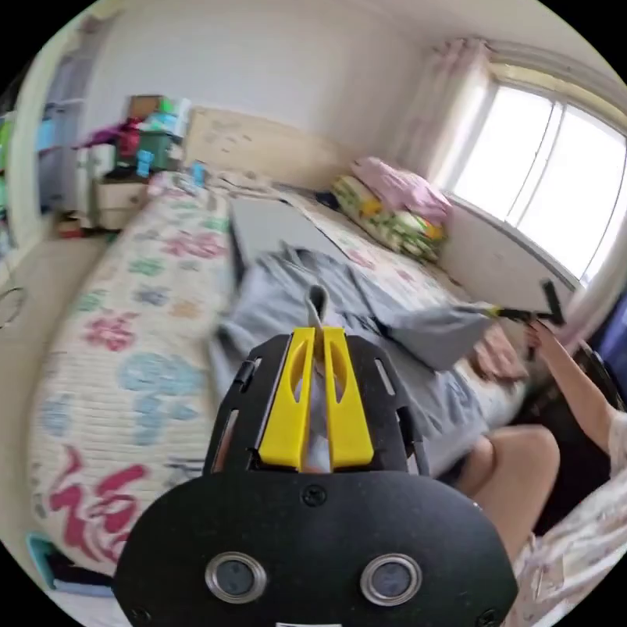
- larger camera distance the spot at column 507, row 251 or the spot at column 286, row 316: The spot at column 507, row 251
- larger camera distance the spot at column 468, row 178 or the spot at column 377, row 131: The spot at column 377, row 131
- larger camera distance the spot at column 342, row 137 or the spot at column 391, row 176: The spot at column 342, row 137
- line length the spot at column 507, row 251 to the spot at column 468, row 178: 1.15 metres
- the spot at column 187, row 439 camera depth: 0.31 metres
